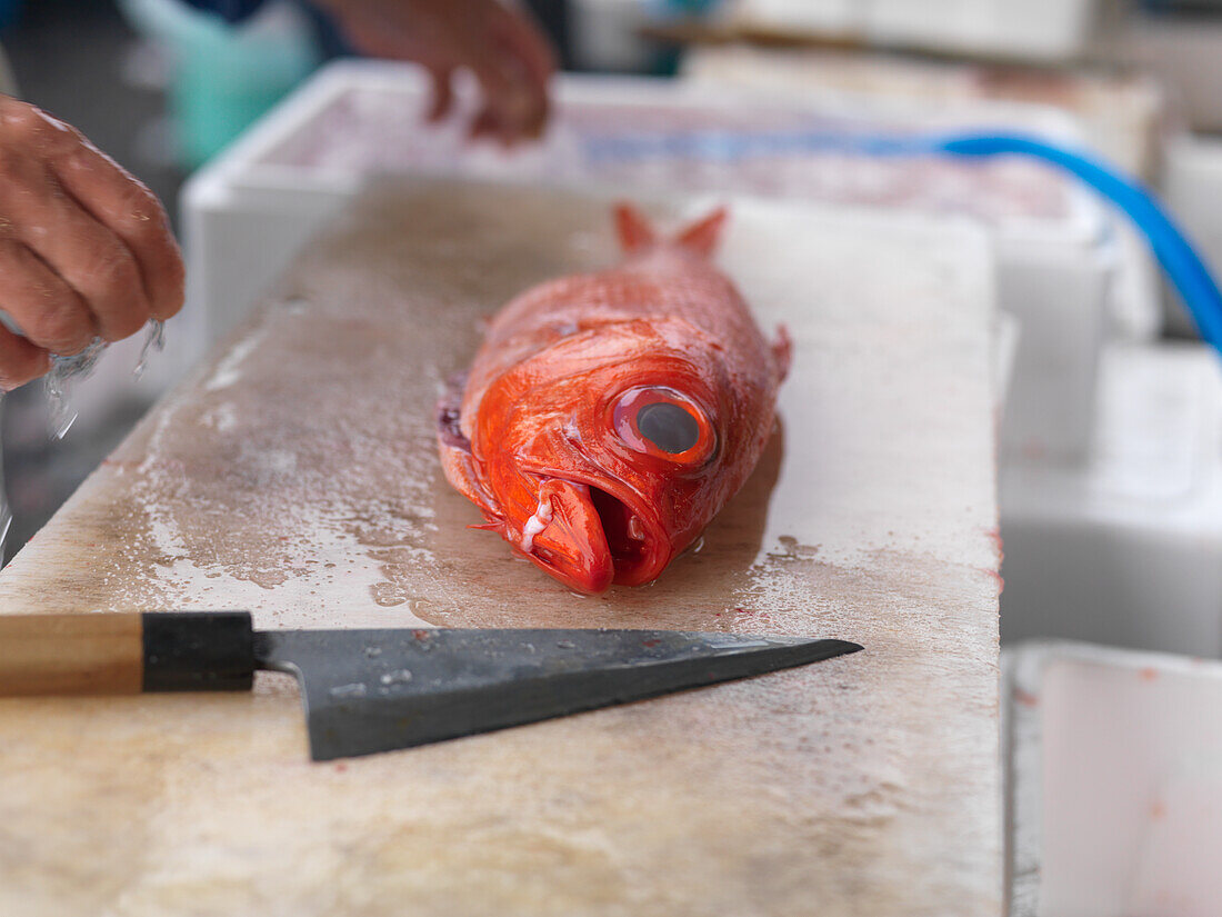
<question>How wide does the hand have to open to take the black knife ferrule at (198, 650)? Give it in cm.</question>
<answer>2.3 cm</answer>
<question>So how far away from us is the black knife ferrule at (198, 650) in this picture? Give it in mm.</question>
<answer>551 mm</answer>
